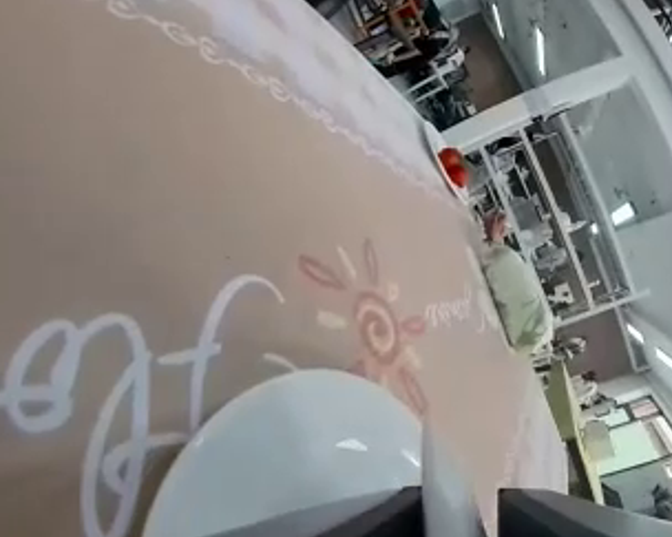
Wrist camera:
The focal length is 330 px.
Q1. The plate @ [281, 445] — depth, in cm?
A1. 9.6 cm

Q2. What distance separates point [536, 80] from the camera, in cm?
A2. 386.2 cm

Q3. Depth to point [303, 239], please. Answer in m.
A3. 0.166 m

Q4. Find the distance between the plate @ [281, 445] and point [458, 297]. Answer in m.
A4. 0.259 m

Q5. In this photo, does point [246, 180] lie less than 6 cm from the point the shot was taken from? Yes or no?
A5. no

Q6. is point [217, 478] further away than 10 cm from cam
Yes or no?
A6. no

